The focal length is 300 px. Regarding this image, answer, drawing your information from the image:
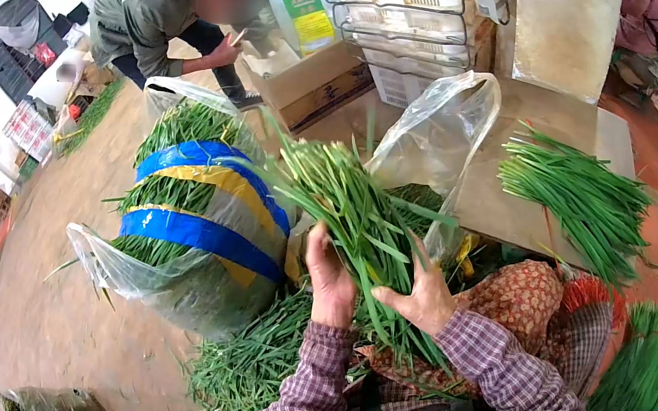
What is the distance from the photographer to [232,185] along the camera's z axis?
0.585 meters

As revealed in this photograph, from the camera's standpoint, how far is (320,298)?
37.9 centimetres

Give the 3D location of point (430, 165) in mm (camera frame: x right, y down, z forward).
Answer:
(249, -94, 699)

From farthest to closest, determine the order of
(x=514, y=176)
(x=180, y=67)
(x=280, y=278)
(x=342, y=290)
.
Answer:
1. (x=180, y=67)
2. (x=280, y=278)
3. (x=514, y=176)
4. (x=342, y=290)

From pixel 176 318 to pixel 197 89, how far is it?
55.6cm

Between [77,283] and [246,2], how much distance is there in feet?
5.967

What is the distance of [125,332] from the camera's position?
1026mm

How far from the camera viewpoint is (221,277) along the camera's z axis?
57.9cm

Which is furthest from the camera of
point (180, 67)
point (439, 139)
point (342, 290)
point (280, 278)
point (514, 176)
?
point (180, 67)

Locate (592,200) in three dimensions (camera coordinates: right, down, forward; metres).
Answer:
(0.492, 0.001, 0.392)

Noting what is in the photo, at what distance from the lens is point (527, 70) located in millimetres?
599

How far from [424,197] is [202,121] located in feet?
2.304

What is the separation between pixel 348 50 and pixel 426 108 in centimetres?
69.6

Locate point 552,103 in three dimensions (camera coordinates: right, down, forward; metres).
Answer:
(0.618, -0.265, 0.610)

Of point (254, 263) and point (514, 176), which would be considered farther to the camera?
point (254, 263)

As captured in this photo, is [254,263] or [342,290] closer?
[342,290]

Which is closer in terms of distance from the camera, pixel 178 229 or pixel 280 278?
pixel 178 229

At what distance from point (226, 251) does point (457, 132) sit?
594 millimetres

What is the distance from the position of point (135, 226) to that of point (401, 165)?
0.649 m

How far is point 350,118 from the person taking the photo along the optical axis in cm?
123.5

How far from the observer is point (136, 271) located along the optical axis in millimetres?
451

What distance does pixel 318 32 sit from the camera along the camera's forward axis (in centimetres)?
113.7

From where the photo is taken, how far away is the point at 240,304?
0.690 meters
